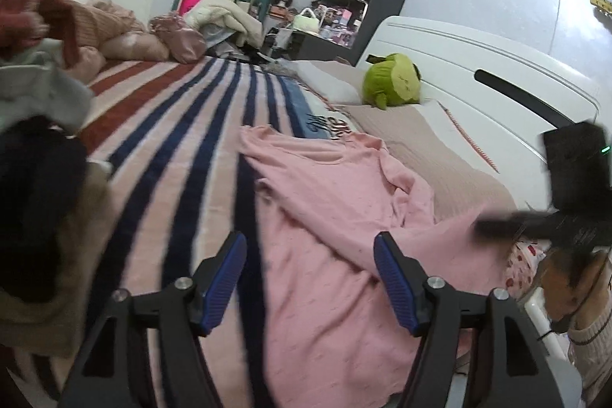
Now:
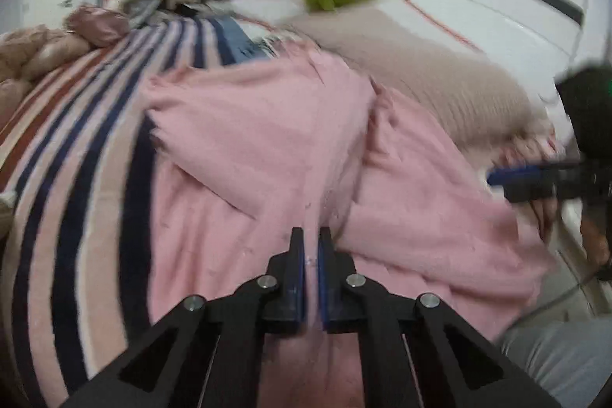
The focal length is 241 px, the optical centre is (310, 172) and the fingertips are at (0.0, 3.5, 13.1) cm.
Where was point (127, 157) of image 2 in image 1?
[233, 187]
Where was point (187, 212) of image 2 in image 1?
[288, 238]
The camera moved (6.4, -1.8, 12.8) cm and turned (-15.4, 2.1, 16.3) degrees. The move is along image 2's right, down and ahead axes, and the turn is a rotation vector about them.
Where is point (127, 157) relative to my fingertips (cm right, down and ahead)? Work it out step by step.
In image 1: (233, 187)
Lens distortion: too large to triangulate
Estimated depth ≈ 19.4 cm
Right of the camera ≈ -18.9 cm
Down from the camera ≈ -1.6 cm
From the fingertips = (right, down, depth) - fingertips = (-18.9, -1.6, 19.4) - (0.0, 3.5, 13.1) = (-18.9, -5.1, 6.3) cm
Between the fingers? no
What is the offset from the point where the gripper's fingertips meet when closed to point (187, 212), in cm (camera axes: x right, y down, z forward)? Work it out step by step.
In image 1: (288, 238)
Lens distortion: too large to triangulate
Estimated depth ≈ 15.6 cm
Right of the camera ≈ -8.9 cm
Down from the camera ≈ 2.9 cm
From the fingertips = (right, down, depth) - fingertips = (-8.9, 2.9, 15.6) - (0.0, 3.5, 13.1) = (-8.9, -0.6, 2.5) cm
Between the fingers? no
